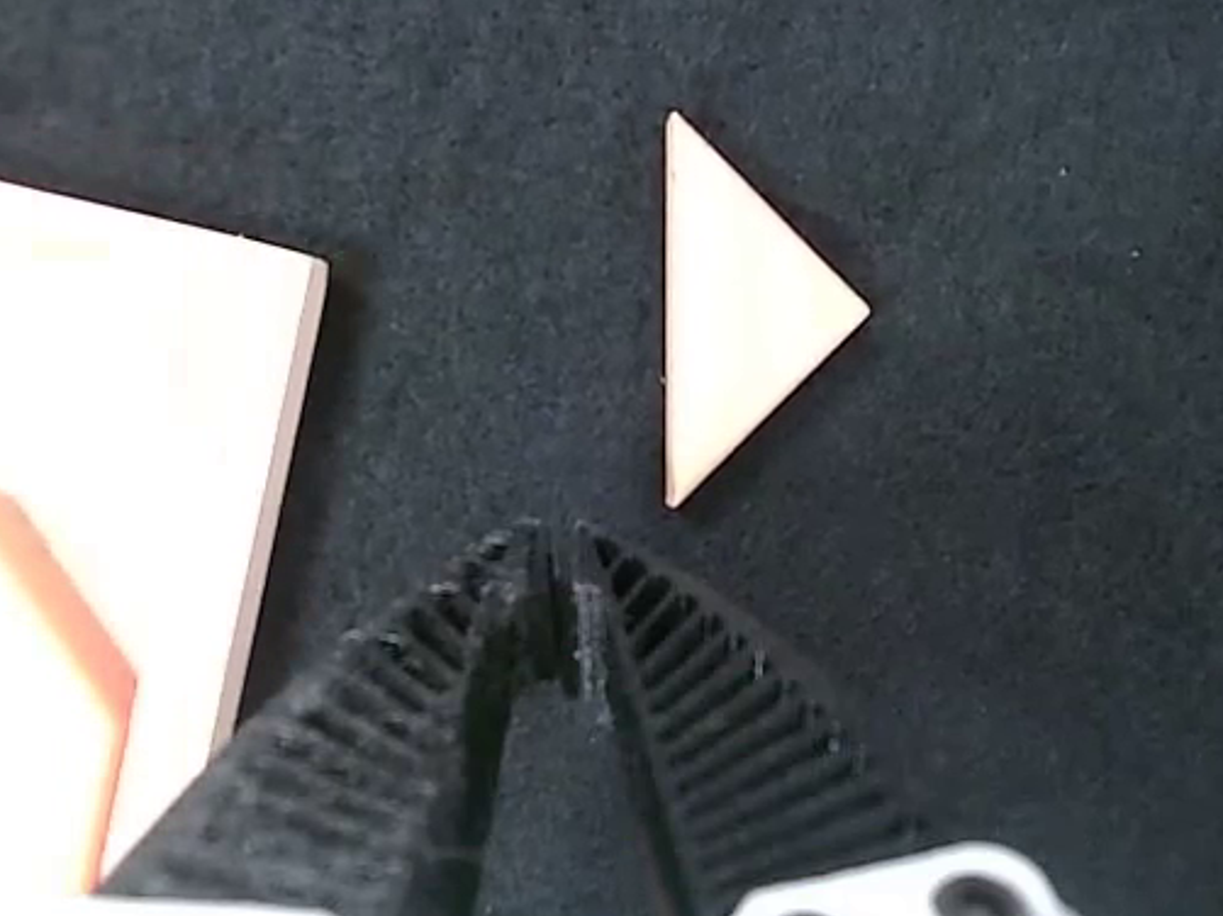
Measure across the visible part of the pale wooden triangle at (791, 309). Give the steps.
Physical size ≈ 2.6 cm
Opposite edges: (663, 309), (868, 309)
Size in the image = 868 − 663 = 205 px
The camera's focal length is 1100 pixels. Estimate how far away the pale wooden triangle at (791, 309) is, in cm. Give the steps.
Distance = focal length × physical size ÷ size in the image = 1100 × 2.6 ÷ 205 = 14.0 cm
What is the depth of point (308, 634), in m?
0.144
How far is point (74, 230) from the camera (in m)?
0.142
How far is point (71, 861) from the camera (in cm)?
14.2
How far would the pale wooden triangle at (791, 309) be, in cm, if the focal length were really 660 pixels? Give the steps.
Distance = focal length × physical size ÷ size in the image = 660 × 2.6 ÷ 205 = 8.4 cm
